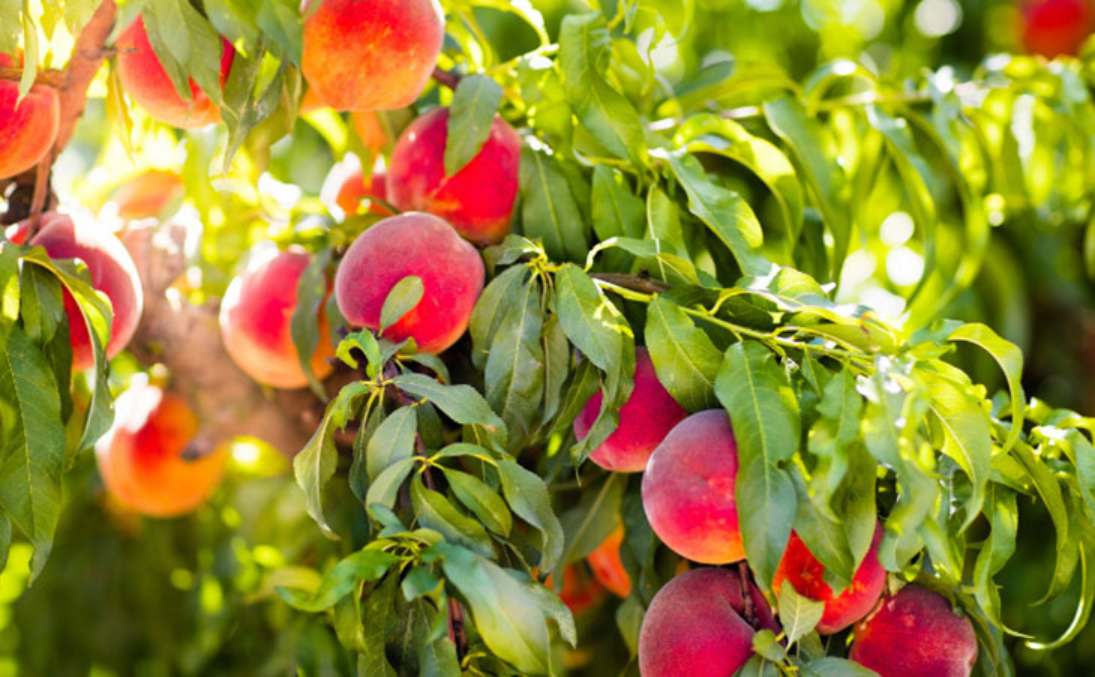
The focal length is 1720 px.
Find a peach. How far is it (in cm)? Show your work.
Pixel: (102, 279)
Edge pixels: (68, 215), (120, 352)
Size in the image = √((120 - 68)² + (352 - 215)²) = 147 px
Physical size ≈ 8.0 cm
Depth = focal length × physical size / size in the image = 1720 × 8.0 / 147 = 93.6 cm
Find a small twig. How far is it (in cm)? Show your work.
Pixel: (633, 282)
Edge pixels: (590, 273), (668, 288)
Size in the image = √((668 - 590)² + (288 - 273)²) = 79 px
Physical size ≈ 4.1 cm
Depth = focal length × physical size / size in the image = 1720 × 4.1 / 79 = 89.3 cm
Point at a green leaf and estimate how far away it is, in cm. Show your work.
Pixel: (761, 449)
Edge pixels: (752, 341), (770, 584)
Size in the image = √((770 - 752)² + (584 - 341)²) = 244 px
Physical size ≈ 11.2 cm
Depth = focal length × physical size / size in the image = 1720 × 11.2 / 244 = 79.0 cm
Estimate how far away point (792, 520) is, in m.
0.78
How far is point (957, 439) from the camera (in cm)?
80.8
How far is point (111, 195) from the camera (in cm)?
126.4
